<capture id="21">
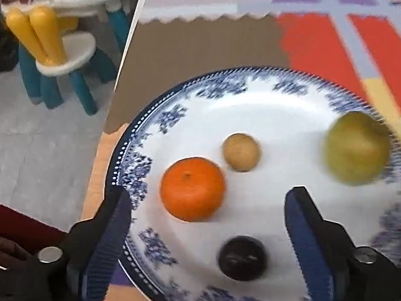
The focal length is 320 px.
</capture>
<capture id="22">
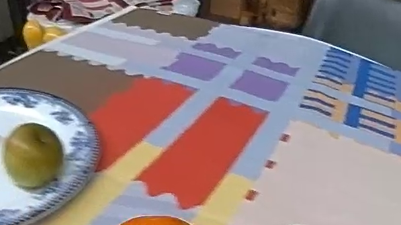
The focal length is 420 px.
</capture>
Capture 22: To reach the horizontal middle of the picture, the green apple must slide right.
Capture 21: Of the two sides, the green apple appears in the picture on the right.
